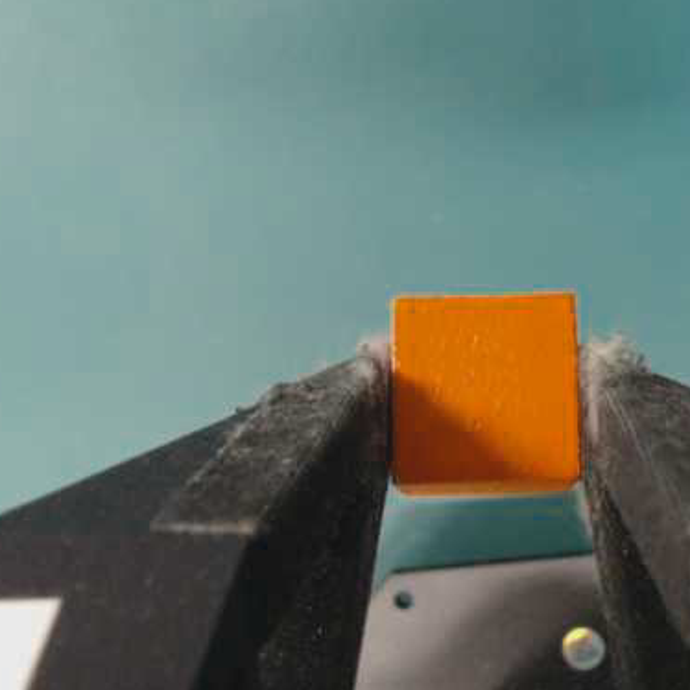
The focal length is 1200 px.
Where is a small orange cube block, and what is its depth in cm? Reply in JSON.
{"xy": [486, 364], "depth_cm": 14.0}
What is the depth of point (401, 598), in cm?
32.7
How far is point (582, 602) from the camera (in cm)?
31.9
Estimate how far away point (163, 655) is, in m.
0.08
